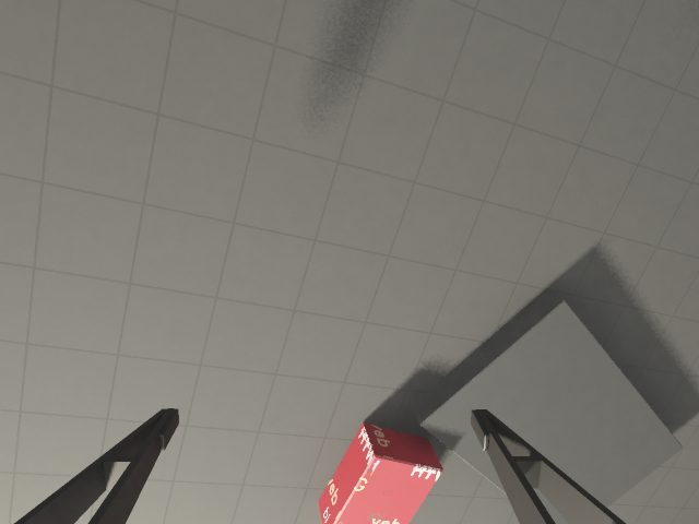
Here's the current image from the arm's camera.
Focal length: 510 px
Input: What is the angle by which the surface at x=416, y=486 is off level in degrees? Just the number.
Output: 0
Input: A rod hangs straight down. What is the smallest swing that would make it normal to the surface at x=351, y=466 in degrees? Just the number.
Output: 90
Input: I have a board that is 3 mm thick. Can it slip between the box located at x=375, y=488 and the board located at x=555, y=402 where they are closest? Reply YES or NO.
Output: YES
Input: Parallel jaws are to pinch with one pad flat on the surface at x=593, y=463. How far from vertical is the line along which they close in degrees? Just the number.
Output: 0
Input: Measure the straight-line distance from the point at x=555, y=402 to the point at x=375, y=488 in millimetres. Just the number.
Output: 101
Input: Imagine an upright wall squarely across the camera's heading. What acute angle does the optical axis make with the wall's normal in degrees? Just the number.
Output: 63
